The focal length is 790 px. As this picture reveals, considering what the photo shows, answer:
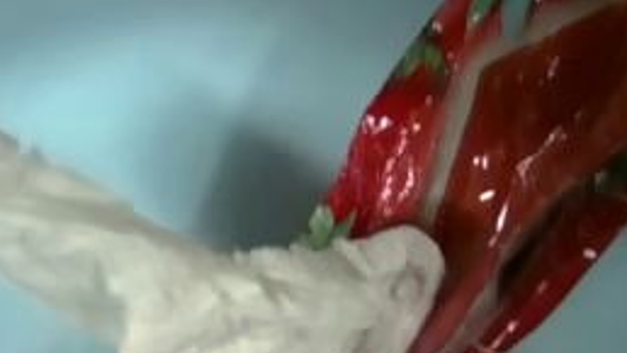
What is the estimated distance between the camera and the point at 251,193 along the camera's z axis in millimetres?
98

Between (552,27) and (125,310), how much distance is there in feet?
0.18

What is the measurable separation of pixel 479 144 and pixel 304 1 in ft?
0.08

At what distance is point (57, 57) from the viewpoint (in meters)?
0.09

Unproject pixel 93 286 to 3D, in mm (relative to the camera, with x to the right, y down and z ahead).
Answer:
(-24, 12, 85)

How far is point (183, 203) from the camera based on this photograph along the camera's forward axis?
9.7 cm

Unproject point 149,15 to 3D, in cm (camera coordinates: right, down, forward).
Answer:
(-1.8, -1.7, 8.7)

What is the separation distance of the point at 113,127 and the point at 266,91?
0.061 ft

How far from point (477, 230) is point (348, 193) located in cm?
1.5

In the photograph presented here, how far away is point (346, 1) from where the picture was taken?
8.9 cm

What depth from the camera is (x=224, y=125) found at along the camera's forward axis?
0.314 ft

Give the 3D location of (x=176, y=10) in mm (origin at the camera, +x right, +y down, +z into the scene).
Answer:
(-15, -18, 88)

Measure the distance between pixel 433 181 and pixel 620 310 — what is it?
0.04 metres

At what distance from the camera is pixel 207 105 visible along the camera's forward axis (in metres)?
0.10

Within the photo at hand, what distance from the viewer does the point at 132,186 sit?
96 millimetres

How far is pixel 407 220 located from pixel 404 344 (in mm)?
14

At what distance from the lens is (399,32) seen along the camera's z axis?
91 mm

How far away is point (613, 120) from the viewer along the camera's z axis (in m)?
0.09
